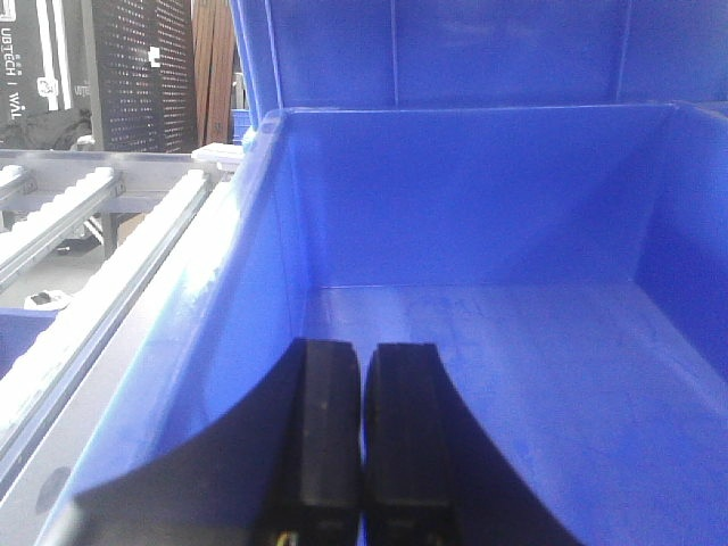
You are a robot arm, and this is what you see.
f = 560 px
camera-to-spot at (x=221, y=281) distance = 8.5 in.
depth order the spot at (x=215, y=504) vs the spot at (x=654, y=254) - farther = The spot at (x=654, y=254).
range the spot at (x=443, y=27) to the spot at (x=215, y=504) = 17.2 in.
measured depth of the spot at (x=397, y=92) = 18.1 in.
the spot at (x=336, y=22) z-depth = 17.4 in.
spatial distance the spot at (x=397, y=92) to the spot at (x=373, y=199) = 3.5 in.
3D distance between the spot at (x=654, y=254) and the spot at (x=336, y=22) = 12.8 in.
